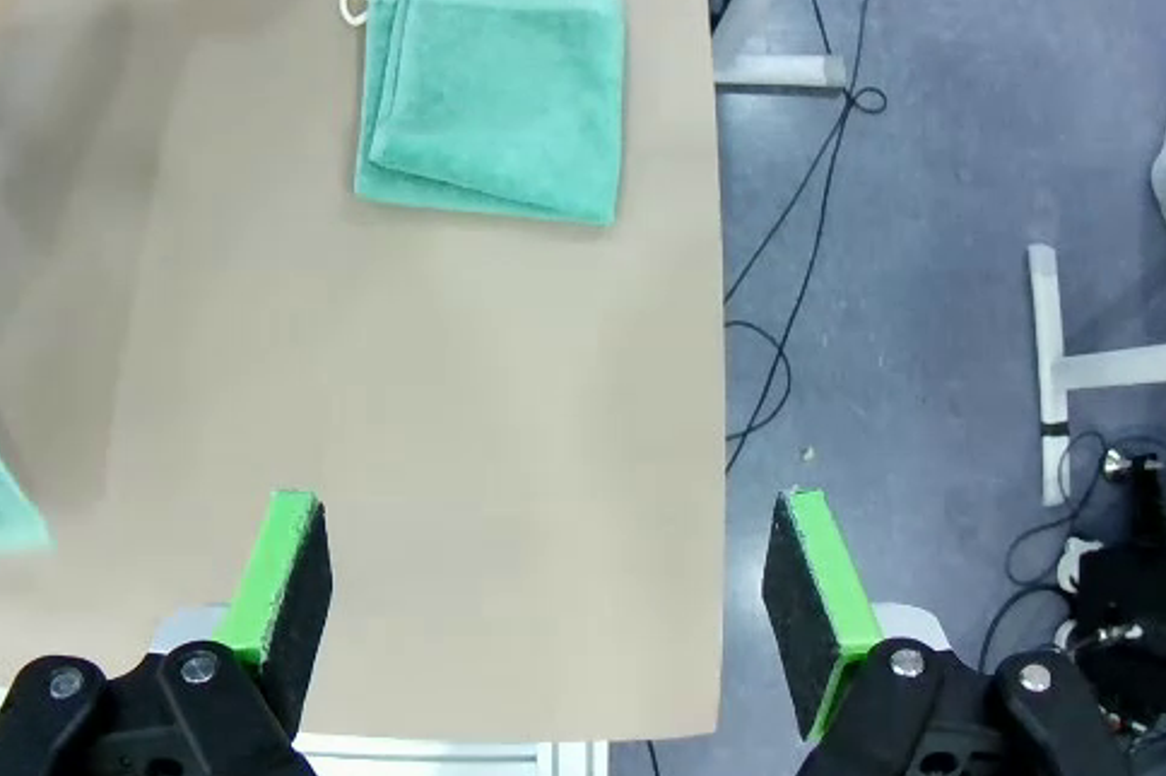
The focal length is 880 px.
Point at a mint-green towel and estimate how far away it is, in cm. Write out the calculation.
Pixel: (490, 112)
Endpoints: (365, 82), (622, 101)
Size in the image = √((622 − 365)² + (101 − 82)²) = 258 px
Real size ≈ 18.2 cm
Distance = focal length × real size / size in the image = 880 × 18.2 / 258 = 62.1 cm
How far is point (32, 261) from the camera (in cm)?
58.6
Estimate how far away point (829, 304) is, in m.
1.502
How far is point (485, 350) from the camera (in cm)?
58.5
